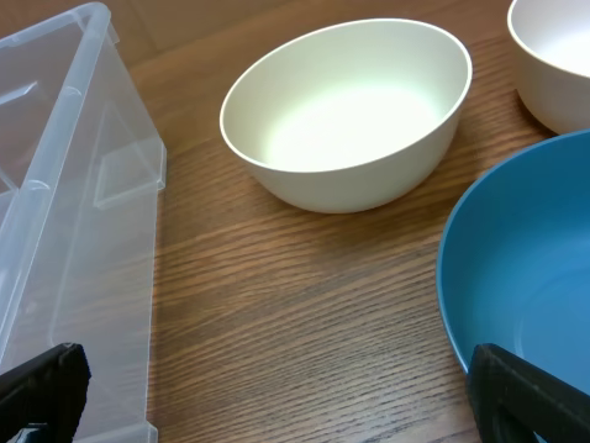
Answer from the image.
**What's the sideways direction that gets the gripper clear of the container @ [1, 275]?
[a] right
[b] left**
[a] right

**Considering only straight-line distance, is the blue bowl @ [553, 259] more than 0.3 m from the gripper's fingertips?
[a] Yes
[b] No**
[b] No

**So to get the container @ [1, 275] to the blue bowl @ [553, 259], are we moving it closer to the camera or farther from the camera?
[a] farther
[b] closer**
[a] farther

